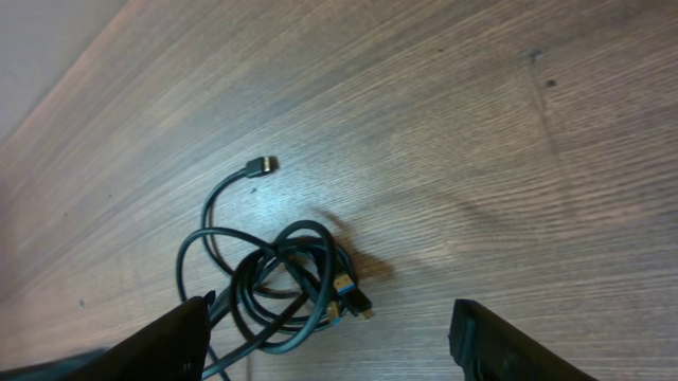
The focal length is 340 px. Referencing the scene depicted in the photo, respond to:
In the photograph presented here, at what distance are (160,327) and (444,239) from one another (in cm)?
19.2

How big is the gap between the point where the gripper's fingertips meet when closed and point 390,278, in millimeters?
162

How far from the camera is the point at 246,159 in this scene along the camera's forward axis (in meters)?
0.317

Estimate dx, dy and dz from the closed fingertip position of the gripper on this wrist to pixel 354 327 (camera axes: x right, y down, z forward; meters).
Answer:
(0.015, 0.071, 0.169)

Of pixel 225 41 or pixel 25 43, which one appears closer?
pixel 225 41

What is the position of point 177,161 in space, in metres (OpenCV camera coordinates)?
(-0.169, -0.031, 0.367)

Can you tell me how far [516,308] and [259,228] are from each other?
0.690 feet

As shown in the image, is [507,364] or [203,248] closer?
[507,364]

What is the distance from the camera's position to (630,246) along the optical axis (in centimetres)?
18.0

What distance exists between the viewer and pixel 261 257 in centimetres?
27.6

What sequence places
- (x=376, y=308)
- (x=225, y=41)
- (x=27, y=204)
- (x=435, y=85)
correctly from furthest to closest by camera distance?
(x=27, y=204) > (x=225, y=41) > (x=376, y=308) > (x=435, y=85)

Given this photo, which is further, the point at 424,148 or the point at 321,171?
the point at 321,171

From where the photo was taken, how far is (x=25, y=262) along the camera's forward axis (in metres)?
0.574

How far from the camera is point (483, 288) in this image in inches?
8.55

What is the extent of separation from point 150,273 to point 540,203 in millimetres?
398

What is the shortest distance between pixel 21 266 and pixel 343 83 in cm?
66.4

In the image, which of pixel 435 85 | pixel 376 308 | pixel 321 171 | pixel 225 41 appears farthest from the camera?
pixel 225 41

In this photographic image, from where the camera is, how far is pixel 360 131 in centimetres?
25.8

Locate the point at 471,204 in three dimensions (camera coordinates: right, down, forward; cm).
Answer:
(8.7, 1.0, 21.9)

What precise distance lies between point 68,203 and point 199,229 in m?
0.292

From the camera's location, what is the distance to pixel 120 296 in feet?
1.408

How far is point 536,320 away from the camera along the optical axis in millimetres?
203

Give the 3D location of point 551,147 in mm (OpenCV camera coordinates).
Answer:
(125, -24, 197)

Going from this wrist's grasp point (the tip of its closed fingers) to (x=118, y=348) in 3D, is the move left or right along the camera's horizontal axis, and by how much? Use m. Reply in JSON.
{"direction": "left", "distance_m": 0.040}

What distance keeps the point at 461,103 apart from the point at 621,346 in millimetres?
163

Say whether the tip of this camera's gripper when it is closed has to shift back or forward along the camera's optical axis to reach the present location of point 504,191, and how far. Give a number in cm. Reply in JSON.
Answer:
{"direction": "forward", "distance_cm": 11.5}

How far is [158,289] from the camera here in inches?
15.33
